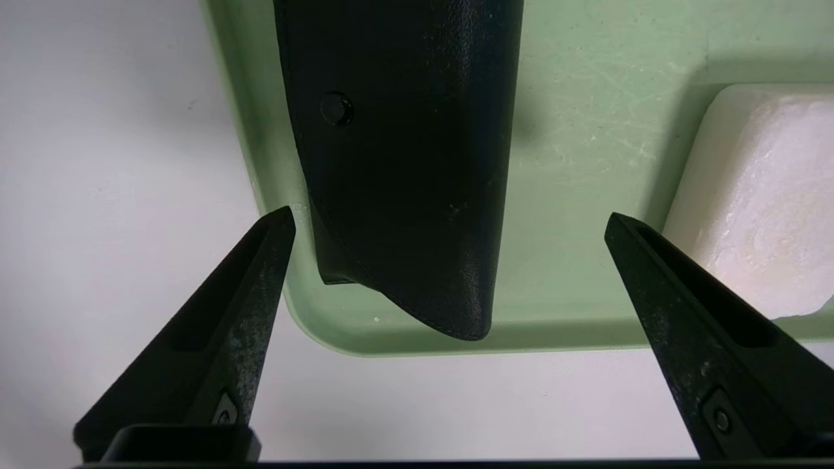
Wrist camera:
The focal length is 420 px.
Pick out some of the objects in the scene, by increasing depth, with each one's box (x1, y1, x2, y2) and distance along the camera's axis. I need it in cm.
- black leather case: [274, 0, 523, 340], 11.6 cm
- white block: [663, 84, 834, 319], 13.7 cm
- green tray: [203, 0, 834, 355], 14.7 cm

